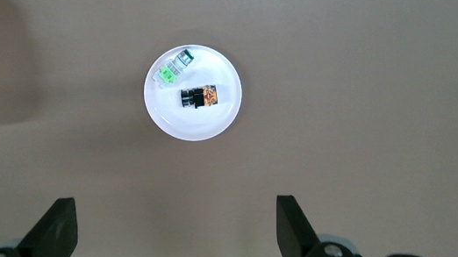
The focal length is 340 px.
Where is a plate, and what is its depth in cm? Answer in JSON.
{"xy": [189, 124], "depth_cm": 66.5}
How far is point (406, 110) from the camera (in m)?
0.639
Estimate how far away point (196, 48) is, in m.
0.633
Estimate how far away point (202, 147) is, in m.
0.675
